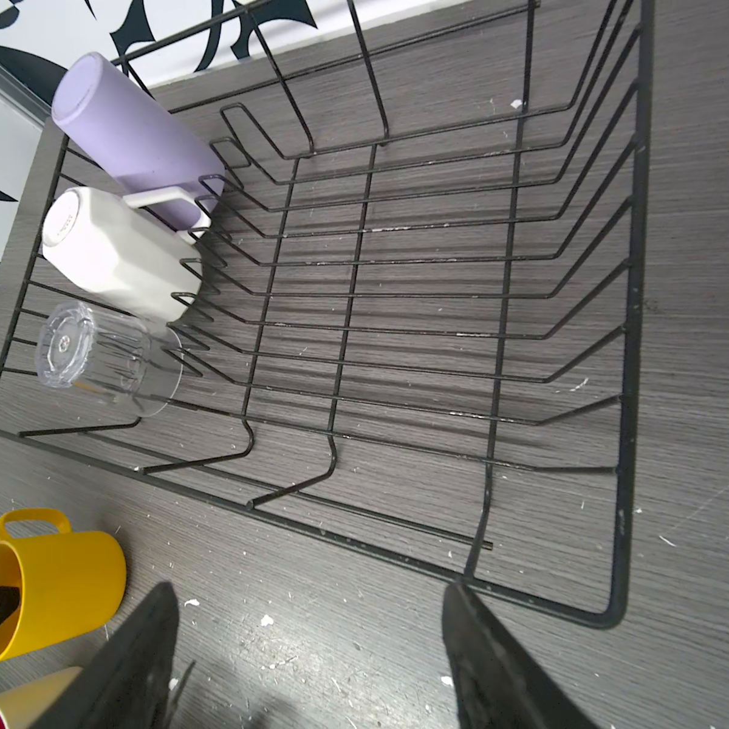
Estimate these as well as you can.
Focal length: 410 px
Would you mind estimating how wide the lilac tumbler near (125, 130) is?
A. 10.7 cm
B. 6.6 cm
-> B
